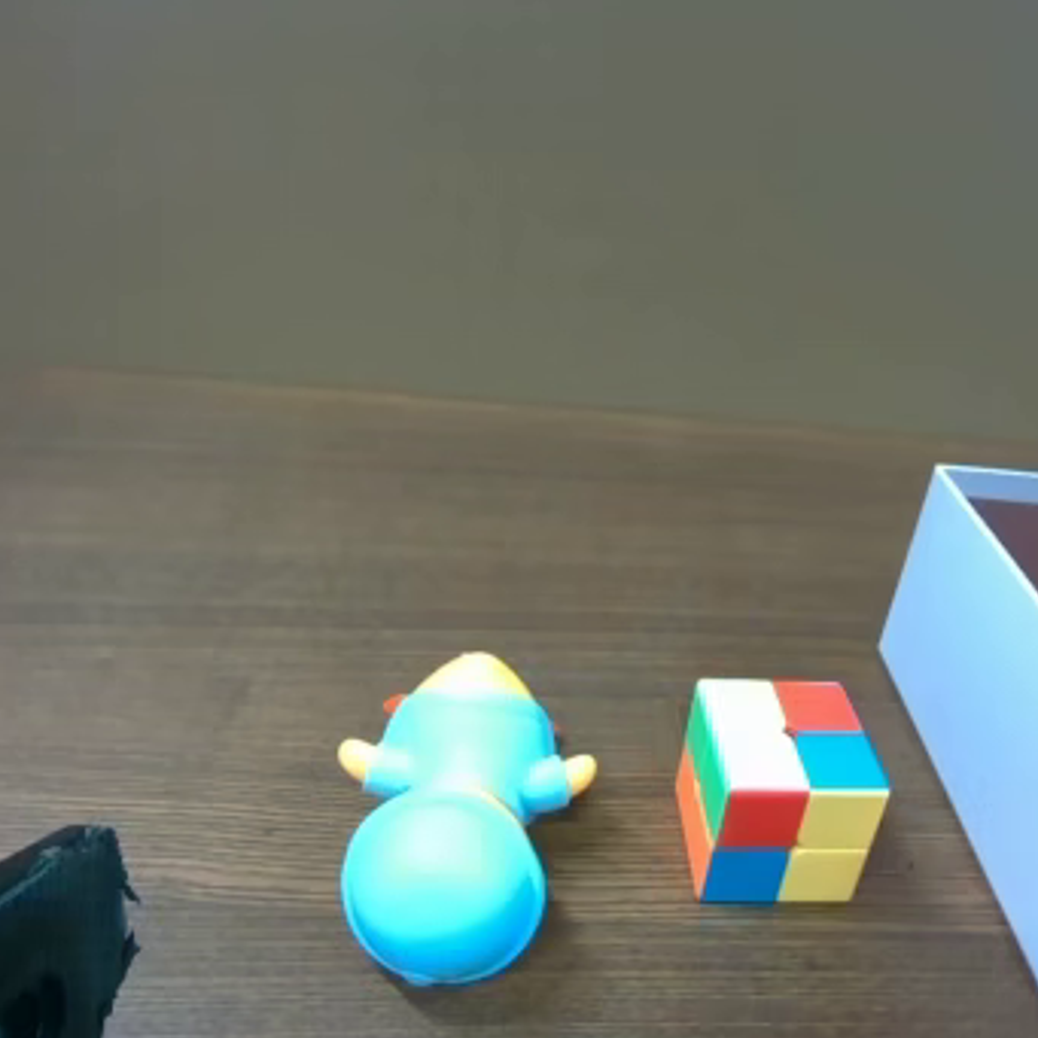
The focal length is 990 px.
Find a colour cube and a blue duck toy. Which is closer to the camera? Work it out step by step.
Colour cube: pixel (780, 780), depth ≈ 28.2 cm
Blue duck toy: pixel (442, 887), depth ≈ 24.7 cm
Compare the depths: 24.7 < 28.2
Closer to the camera: blue duck toy
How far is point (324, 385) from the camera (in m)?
0.61
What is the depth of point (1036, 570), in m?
0.41
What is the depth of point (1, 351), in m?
0.59
